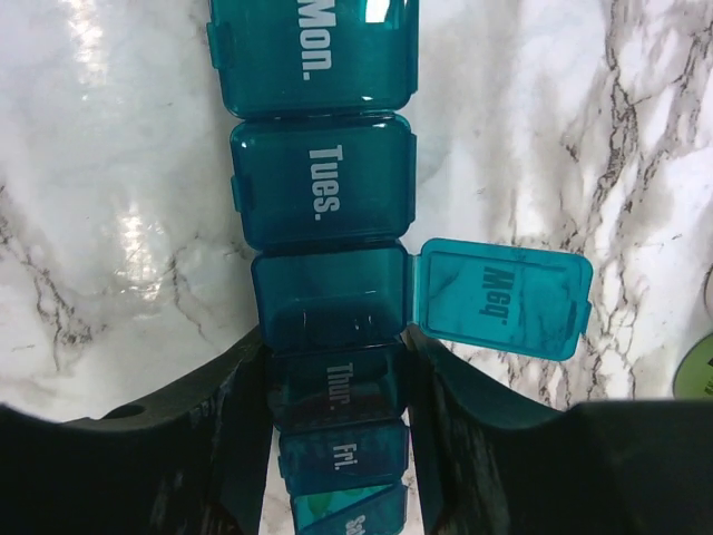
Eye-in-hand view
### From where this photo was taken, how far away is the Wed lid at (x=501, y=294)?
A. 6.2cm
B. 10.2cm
B.

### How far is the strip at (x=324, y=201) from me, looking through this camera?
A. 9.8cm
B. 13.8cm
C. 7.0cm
A.

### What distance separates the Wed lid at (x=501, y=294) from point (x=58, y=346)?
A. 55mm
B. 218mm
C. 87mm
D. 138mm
D.

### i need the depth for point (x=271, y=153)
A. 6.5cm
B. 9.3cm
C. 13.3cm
B.

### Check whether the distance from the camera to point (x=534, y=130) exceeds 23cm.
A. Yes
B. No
B.

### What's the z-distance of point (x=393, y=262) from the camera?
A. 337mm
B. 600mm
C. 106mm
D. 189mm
C.

